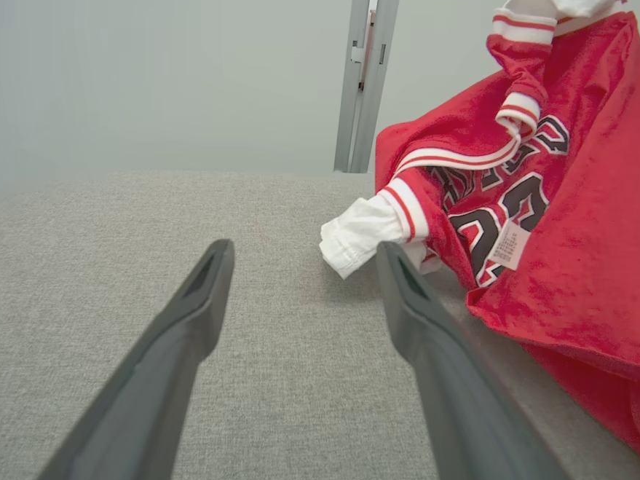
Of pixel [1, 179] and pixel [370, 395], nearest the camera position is pixel [370, 395].
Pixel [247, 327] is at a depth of 9.2 inches.
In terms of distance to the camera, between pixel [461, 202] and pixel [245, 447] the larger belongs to pixel [461, 202].
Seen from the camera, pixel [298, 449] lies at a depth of 7.2 inches.
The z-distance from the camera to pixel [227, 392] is 7.8 inches.
